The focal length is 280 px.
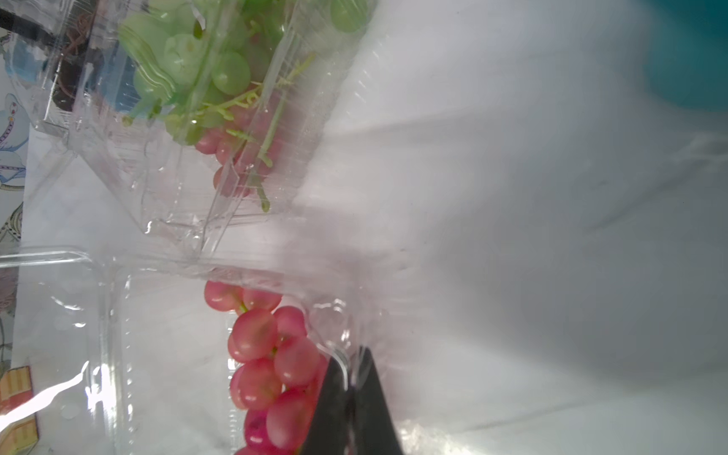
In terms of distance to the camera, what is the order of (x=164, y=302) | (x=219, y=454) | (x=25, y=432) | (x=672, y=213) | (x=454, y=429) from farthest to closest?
(x=25, y=432)
(x=164, y=302)
(x=219, y=454)
(x=454, y=429)
(x=672, y=213)

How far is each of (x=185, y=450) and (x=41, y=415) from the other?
294mm

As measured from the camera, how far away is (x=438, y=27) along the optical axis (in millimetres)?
133

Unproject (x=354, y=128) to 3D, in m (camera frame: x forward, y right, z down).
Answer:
(0.150, -0.006, -0.050)

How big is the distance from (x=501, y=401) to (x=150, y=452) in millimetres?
270

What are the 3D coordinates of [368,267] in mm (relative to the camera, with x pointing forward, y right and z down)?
(146, 1, 18)

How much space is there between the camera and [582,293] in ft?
0.367

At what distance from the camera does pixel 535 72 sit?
118 mm

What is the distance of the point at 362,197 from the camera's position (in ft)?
0.485

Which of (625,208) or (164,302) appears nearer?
(625,208)

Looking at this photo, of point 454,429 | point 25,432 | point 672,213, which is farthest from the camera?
point 25,432

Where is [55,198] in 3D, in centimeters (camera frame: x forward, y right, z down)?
(32.4, -38.5, -3.4)

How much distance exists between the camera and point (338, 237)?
6.03 inches

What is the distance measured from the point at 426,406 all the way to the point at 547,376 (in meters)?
0.051

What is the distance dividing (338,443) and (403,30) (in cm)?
15.8

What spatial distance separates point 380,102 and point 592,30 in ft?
0.281

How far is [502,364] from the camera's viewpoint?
123 millimetres

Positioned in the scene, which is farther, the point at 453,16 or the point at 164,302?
the point at 164,302

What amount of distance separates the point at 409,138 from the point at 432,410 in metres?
0.117

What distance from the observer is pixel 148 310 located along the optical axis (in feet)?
0.753

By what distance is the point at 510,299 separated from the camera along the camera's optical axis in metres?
0.121

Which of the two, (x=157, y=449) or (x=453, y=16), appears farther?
(x=157, y=449)

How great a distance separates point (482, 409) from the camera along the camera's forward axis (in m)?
0.126
